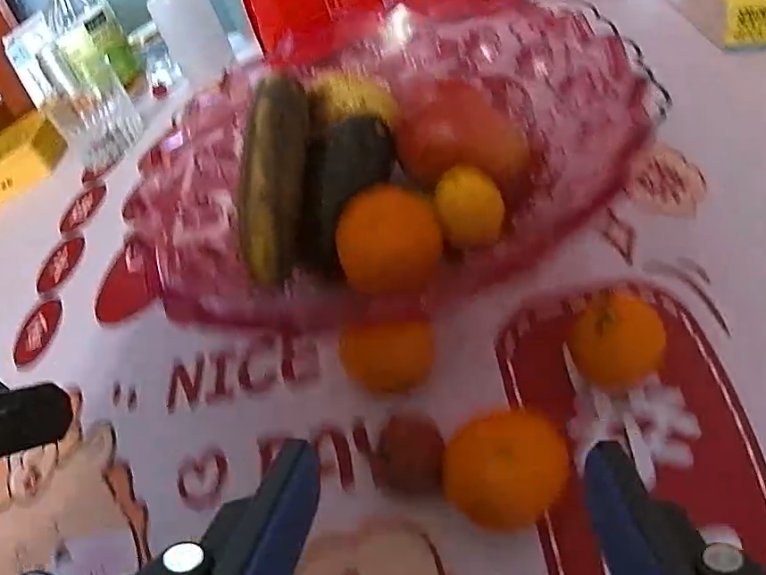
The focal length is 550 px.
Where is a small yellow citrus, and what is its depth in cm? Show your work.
Position in the image: (468, 204)
Edges: (454, 166), (485, 247)
Apparent size = sqrt((485 - 454)^2 + (247 - 166)^2) = 87 px
Actual size ≈ 4.0 cm
Distance = focal length * actual size / apparent size = 550 * 4.0 / 87 = 25.3 cm
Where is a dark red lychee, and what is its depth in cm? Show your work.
Position in the image: (412, 453)
Edges: (402, 495), (408, 412)
Apparent size = sqrt((408 - 402)^2 + (495 - 412)^2) = 83 px
Actual size ≈ 3.2 cm
Distance = focal length * actual size / apparent size = 550 * 3.2 / 83 = 21.2 cm
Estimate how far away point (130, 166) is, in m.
0.42
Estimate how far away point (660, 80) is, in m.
0.34
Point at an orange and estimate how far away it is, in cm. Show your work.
Position in the image: (387, 238)
Edges: (337, 243), (443, 234)
Apparent size = sqrt((443 - 337)^2 + (243 - 234)^2) = 106 px
Actual size ≈ 4.5 cm
Distance = focal length * actual size / apparent size = 550 * 4.5 / 106 = 23.3 cm
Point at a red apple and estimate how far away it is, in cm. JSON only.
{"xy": [463, 138], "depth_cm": 25.0}
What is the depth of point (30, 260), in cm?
38.1
